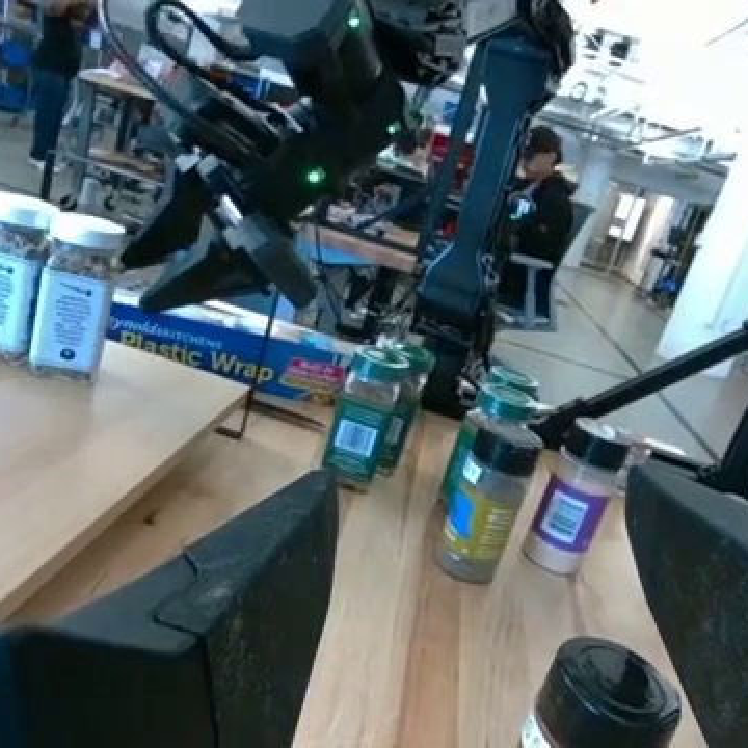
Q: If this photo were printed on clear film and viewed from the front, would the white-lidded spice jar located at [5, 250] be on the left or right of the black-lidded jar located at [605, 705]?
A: left
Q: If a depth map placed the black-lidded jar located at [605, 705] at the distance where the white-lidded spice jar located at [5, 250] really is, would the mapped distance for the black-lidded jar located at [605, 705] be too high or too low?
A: too high
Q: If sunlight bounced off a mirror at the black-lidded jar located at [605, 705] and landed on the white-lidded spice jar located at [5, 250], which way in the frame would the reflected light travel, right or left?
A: left
